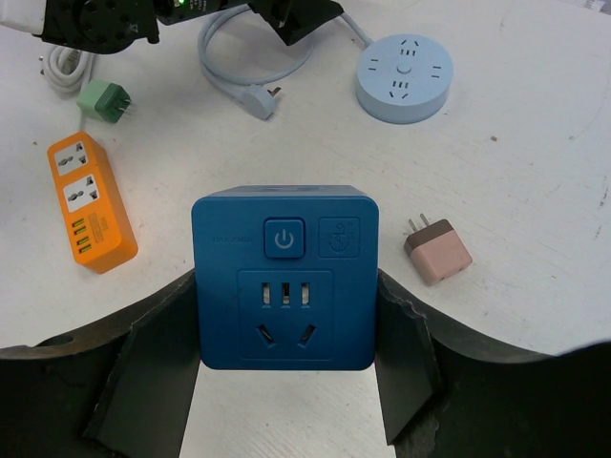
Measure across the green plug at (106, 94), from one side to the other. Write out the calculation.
Actual size ≈ 4.6 cm
Opposite edges: (95, 117), (112, 83)
Size in pixels = √((112 - 95)² + (117 - 83)²) = 38 px
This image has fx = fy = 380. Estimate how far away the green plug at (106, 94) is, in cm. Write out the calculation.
Depth = focal length · actual size / size in pixels = 380 · 4.6 / 38 = 46.0 cm
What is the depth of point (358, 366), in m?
0.124
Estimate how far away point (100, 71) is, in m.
0.491
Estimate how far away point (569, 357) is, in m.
0.041
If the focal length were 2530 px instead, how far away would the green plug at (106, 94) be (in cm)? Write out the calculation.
Depth = focal length · actual size / size in pixels = 2530 · 4.6 / 38 = 306.3 cm
